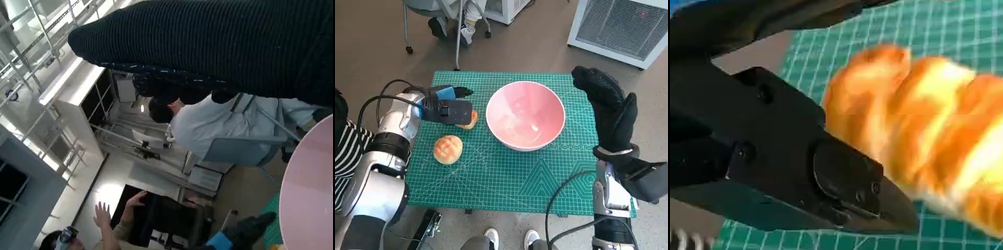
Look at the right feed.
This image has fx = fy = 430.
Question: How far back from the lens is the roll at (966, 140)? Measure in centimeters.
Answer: 15.6 cm from the camera.

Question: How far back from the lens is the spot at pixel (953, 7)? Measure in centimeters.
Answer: 24.7 cm from the camera.

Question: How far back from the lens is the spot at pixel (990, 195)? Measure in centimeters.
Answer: 15.3 cm from the camera.

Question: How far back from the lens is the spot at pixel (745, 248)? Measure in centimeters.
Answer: 22.7 cm from the camera.

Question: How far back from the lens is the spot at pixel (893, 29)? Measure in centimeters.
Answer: 25.8 cm from the camera.

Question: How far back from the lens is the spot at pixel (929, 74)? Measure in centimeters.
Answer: 17.8 cm from the camera.

